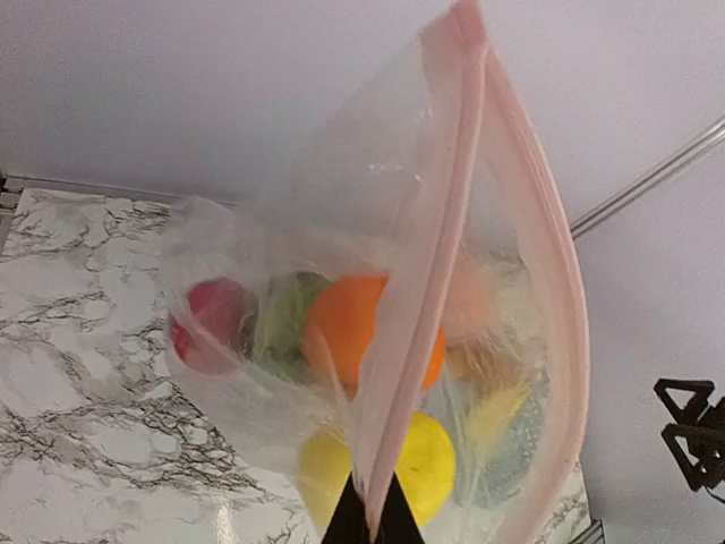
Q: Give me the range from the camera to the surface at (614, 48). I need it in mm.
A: 396 mm
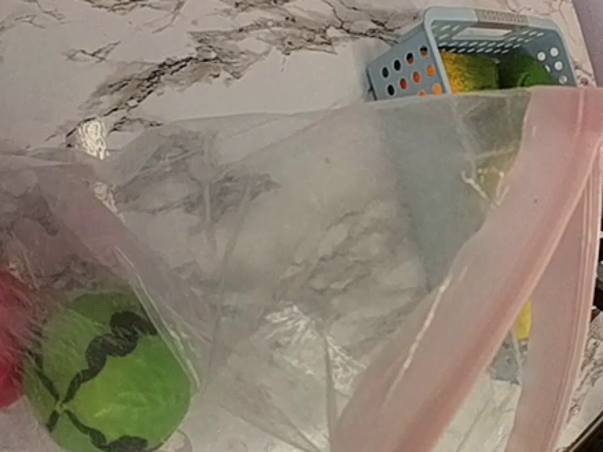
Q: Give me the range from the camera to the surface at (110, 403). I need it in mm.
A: 202 mm
